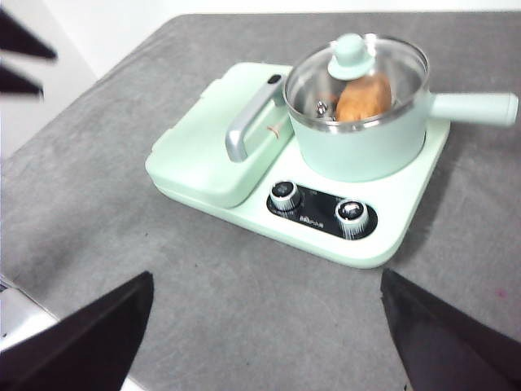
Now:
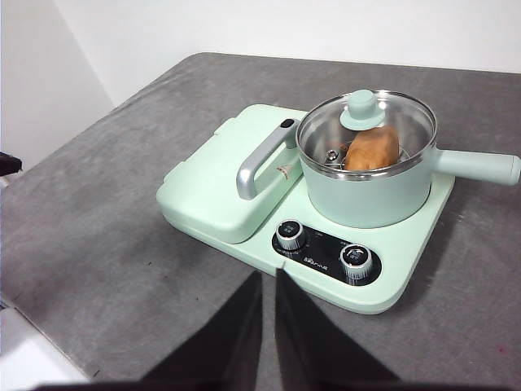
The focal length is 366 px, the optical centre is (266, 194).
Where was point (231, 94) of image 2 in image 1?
[216, 55]
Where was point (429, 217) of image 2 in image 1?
[425, 166]
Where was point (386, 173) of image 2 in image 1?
[378, 123]
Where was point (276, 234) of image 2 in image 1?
[270, 195]
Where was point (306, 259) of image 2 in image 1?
[302, 218]
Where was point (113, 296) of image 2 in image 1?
[112, 268]
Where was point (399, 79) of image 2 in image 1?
[389, 26]
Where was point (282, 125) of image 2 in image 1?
[269, 82]
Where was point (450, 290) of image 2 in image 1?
[448, 238]
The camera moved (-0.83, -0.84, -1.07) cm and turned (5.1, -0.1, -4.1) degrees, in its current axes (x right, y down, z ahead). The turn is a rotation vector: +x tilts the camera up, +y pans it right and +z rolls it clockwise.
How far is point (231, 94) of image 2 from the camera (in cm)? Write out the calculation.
Same point in image 1: (216, 55)
Lens distortion: small
With the camera's turn undone = (216, 55) rotated by (-5.1, 0.1, 4.1) degrees = (227, 88)
Disparity in y = 88 - 94 = -6 px, too small to triangulate
Depth ≈ 86.9 cm
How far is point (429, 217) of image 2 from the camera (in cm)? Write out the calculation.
Same point in image 1: (425, 166)
Lens distortion: small
With the camera's turn undone = (425, 166) rotated by (-5.1, 0.1, 4.1) degrees = (426, 210)
Disparity in y = 210 - 217 = -7 px, too small to triangulate
Depth ≈ 42.6 cm
